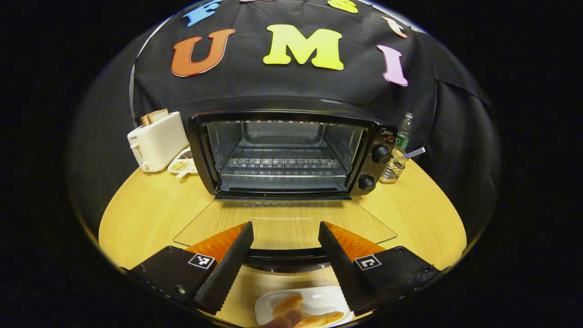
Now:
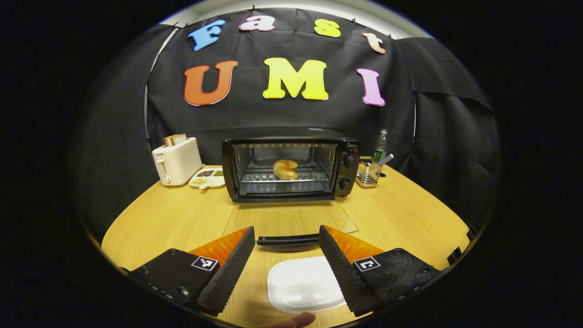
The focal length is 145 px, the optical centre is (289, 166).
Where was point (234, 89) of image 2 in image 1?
[228, 55]
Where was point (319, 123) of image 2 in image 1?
[331, 95]
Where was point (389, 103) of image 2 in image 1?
[412, 85]
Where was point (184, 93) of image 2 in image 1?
[171, 66]
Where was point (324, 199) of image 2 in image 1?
[336, 198]
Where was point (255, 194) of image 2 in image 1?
[242, 190]
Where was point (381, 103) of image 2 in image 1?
[404, 83]
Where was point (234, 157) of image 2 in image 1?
[208, 140]
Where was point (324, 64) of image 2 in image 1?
[339, 35]
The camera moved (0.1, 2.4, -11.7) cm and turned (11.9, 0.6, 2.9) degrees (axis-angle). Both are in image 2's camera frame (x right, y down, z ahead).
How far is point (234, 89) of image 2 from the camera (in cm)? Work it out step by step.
Same point in image 1: (228, 55)
Lens distortion: too large to triangulate
Estimated depth ≈ 58.8 cm
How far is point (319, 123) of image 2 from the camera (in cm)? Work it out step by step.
Same point in image 1: (331, 95)
Lens distortion: too large to triangulate
Estimated depth ≈ 69.3 cm
